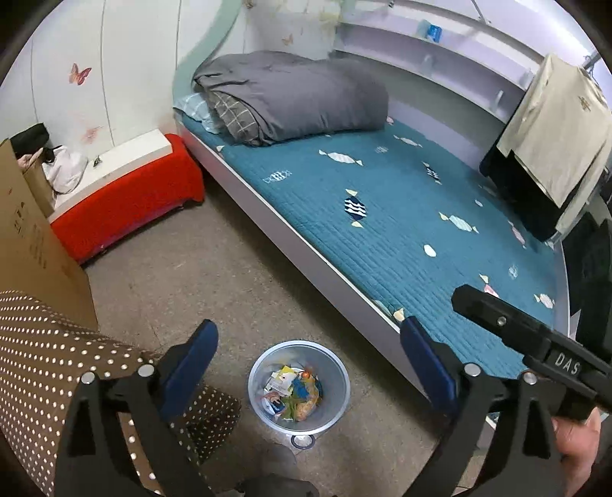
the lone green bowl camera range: not in this picture
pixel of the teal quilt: (382, 229)
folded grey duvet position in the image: (298, 99)
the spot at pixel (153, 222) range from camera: 41.2in
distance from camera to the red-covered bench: 32.5in
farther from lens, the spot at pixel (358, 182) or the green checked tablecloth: not in the image
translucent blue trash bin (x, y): (336, 397)
